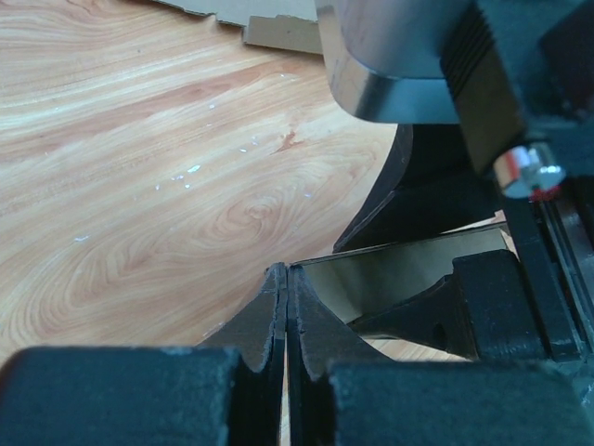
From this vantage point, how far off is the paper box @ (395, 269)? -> 16.7 cm
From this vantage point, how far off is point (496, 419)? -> 3.0 cm
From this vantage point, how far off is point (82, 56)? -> 26.4 cm
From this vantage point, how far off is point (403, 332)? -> 14.3 cm
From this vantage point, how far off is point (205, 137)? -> 27.2 cm
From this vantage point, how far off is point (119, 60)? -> 27.2 cm
